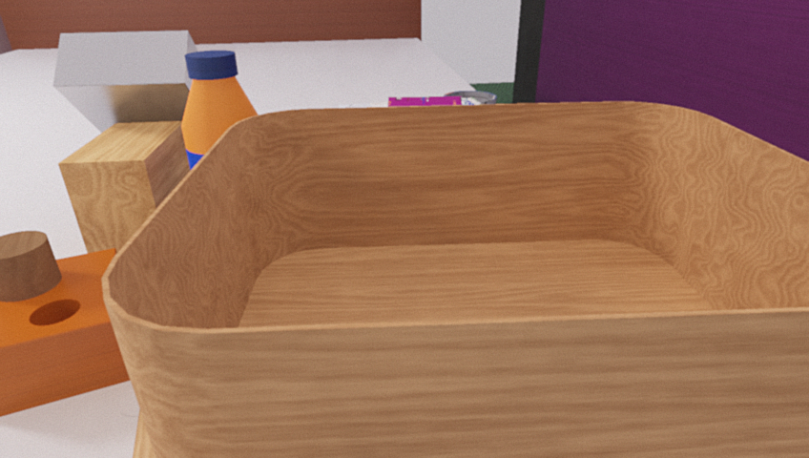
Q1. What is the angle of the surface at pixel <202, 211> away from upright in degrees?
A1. 0°

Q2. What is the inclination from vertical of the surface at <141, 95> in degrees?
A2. 45°

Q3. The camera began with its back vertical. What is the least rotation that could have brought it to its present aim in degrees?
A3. 27°

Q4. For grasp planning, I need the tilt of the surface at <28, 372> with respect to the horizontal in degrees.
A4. 90°

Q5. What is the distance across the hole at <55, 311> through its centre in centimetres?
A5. 2.2 cm

